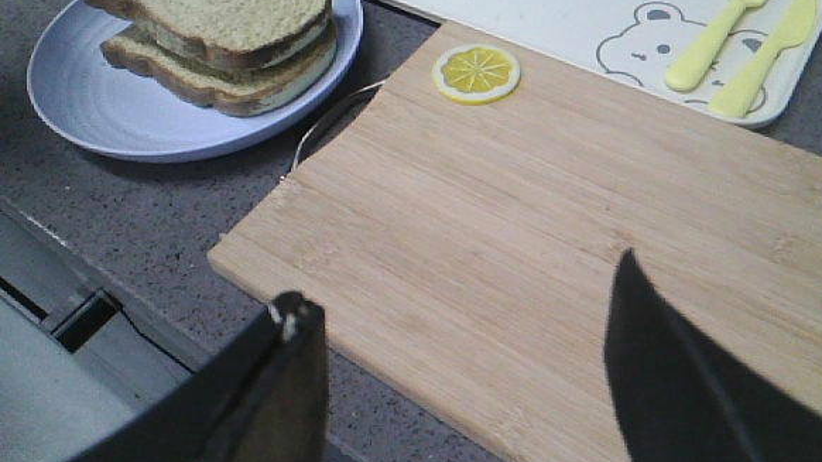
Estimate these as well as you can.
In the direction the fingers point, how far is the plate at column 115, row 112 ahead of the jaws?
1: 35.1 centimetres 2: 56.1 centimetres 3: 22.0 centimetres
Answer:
1: 35.1 centimetres
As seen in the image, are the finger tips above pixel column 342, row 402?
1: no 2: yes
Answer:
2: yes
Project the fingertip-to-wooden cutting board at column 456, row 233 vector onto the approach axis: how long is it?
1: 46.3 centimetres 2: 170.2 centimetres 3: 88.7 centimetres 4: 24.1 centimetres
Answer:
4: 24.1 centimetres
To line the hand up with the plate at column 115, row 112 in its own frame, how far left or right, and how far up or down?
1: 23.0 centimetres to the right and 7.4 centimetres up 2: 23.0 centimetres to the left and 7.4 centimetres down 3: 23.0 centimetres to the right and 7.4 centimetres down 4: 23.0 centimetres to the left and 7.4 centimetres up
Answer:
2: 23.0 centimetres to the left and 7.4 centimetres down
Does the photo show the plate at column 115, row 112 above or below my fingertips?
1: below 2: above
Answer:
2: above
